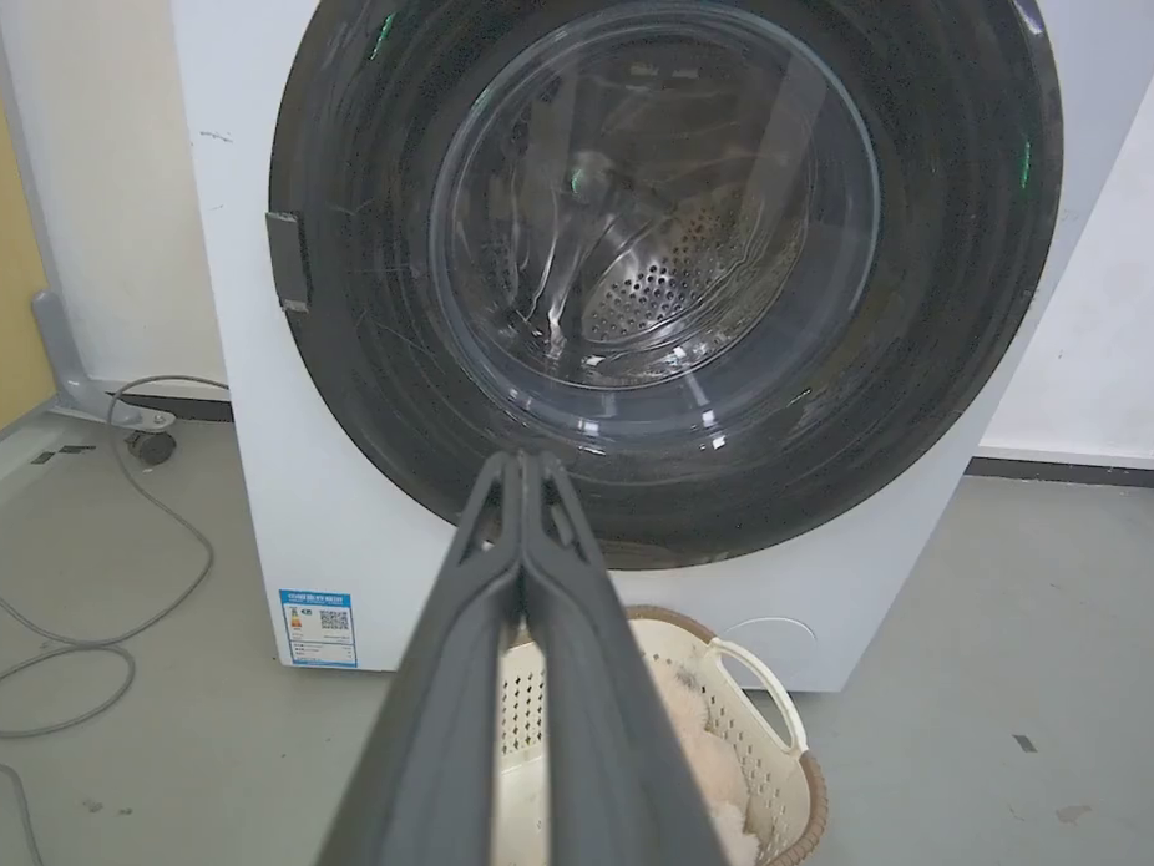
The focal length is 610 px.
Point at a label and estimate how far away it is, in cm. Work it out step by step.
Pixel: (317, 612)
Opposite edges: (284, 628), (353, 628)
Apparent span = 353 - 284 = 69 px
Real span ≈ 7.1 cm
Distance = focal length * real span / apparent span = 610 * 7.1 / 69 = 62.8 cm
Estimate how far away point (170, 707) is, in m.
0.643
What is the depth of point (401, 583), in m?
0.589
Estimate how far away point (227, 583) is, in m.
0.800
